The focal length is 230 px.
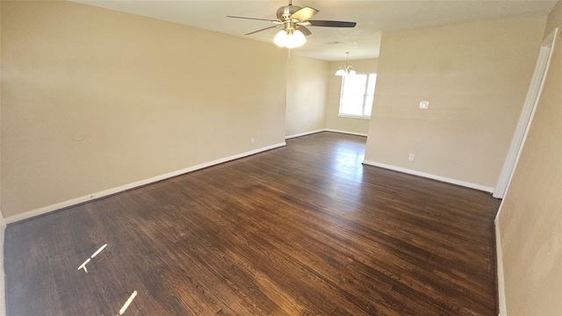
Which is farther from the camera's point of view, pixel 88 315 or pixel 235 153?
pixel 235 153

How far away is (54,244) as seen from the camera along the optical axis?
2174mm

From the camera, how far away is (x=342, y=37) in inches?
162

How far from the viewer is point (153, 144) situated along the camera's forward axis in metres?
3.53

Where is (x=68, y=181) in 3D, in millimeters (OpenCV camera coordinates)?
(-2646, 289, 2807)

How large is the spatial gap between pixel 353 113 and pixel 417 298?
22.6ft

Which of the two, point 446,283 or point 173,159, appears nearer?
point 446,283

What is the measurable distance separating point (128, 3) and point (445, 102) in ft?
15.3

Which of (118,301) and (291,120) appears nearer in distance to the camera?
(118,301)

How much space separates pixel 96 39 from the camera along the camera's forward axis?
2736 mm

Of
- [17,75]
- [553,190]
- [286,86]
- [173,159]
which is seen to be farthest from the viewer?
[286,86]

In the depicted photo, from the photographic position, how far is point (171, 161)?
12.5ft

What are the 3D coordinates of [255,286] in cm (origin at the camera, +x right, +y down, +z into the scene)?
(-20, 100, 175)

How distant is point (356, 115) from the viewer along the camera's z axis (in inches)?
305

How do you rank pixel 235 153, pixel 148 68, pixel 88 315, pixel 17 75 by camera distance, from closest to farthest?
pixel 88 315 → pixel 17 75 → pixel 148 68 → pixel 235 153

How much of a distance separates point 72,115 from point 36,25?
0.94 metres

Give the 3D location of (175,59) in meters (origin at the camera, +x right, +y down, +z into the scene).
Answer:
(-1.64, -1.53, 3.50)

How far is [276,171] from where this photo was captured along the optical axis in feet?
13.9

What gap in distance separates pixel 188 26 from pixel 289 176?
2.93 m

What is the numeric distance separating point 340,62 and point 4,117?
305 inches

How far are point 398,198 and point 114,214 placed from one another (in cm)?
372

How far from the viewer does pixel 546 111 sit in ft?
6.11

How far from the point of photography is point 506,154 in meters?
3.30
